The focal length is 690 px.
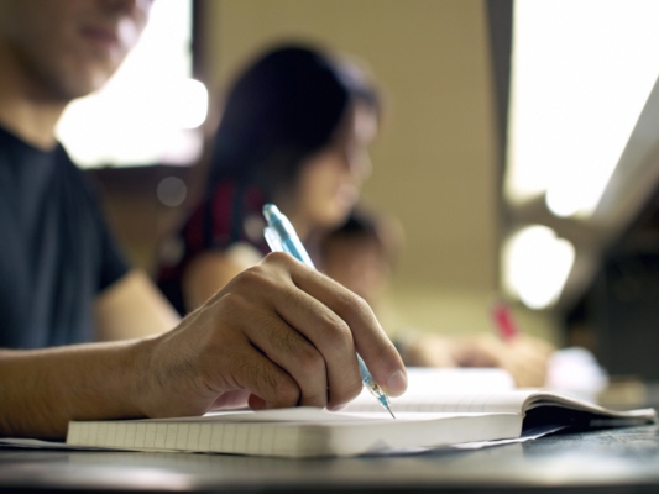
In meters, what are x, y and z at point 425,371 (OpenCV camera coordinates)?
(0.12, 0.16, 0.88)

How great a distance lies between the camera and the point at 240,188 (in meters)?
1.13

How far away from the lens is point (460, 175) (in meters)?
2.64

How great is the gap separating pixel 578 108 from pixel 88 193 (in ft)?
2.18

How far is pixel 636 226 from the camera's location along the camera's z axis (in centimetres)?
119

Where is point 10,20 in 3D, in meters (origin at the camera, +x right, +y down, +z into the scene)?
(-0.37, -0.26, 0.81)

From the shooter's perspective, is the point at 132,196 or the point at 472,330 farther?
the point at 472,330

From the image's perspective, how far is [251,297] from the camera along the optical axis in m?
0.40

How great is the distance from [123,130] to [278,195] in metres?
1.24

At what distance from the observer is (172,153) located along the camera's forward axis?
7.37ft

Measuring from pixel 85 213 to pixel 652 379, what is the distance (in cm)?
128

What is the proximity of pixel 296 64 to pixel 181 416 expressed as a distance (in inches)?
35.5

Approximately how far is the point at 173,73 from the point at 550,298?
4.83 feet

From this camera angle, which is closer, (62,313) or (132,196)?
(62,313)

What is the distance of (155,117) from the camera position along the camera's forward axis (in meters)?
2.22

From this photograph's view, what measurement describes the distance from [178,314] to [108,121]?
4.18ft

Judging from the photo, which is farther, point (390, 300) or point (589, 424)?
point (390, 300)

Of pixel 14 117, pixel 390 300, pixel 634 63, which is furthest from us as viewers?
pixel 390 300

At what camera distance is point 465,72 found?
2431mm

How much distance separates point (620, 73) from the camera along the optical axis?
629 millimetres

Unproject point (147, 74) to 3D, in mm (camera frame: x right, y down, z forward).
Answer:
(-581, -551, 2211)

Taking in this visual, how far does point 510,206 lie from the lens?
1.16 meters

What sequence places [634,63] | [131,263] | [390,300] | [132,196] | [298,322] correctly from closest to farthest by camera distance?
1. [298,322]
2. [634,63]
3. [131,263]
4. [132,196]
5. [390,300]
